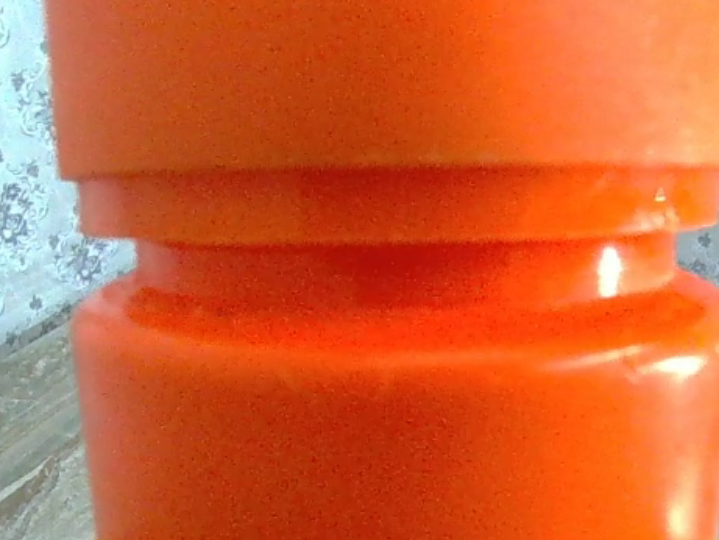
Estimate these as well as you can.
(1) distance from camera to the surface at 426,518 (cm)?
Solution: 4.5cm
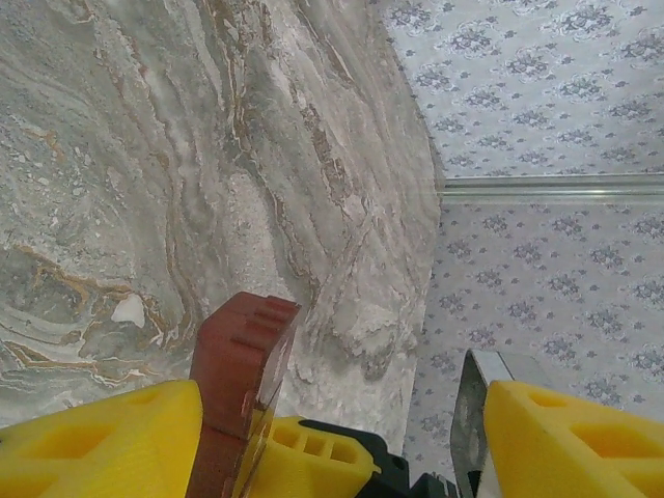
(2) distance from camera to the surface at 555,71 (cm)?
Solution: 54.3cm
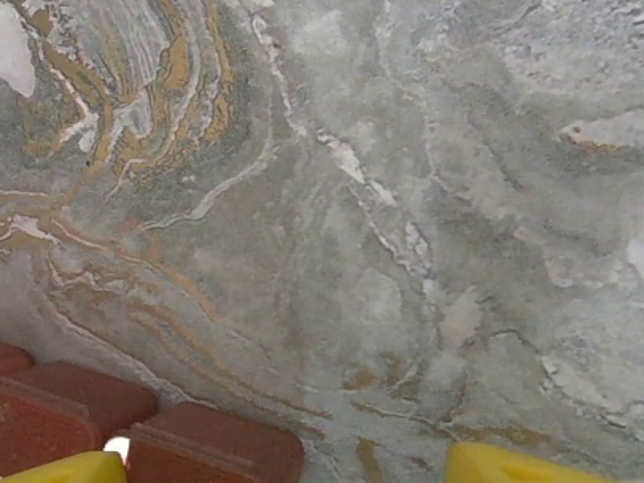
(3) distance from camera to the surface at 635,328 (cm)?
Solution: 9.6cm
